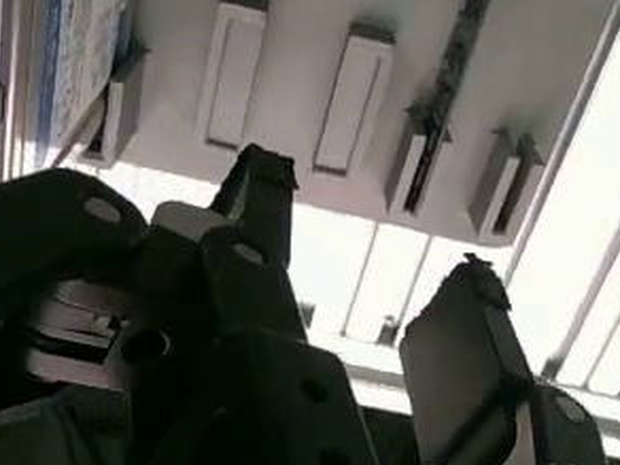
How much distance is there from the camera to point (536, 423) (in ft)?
0.373

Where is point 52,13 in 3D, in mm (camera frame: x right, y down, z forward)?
(-59, -50, 198)

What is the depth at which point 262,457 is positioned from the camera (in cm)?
7.8

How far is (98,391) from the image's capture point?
111 millimetres

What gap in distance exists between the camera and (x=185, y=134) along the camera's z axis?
332 millimetres

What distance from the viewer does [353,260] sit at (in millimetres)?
366

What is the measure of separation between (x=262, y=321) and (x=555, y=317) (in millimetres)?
300

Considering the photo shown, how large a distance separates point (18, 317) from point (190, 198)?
256 millimetres

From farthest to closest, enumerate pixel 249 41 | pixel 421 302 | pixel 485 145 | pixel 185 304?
pixel 421 302, pixel 485 145, pixel 249 41, pixel 185 304

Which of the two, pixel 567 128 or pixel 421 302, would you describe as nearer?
pixel 567 128

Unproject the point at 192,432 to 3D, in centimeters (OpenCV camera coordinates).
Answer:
(-1.3, 2.3, 9.4)

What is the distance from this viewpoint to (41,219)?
0.098 meters

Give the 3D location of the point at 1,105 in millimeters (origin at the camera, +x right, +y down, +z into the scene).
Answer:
(-63, -26, 175)

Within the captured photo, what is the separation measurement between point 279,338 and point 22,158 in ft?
0.423

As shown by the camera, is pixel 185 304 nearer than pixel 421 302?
Yes

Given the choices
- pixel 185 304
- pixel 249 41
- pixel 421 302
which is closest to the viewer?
pixel 185 304

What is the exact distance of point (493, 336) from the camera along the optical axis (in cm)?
13.2

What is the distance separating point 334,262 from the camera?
0.367m

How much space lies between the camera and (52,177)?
10.6 centimetres

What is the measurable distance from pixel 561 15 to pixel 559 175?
0.217ft
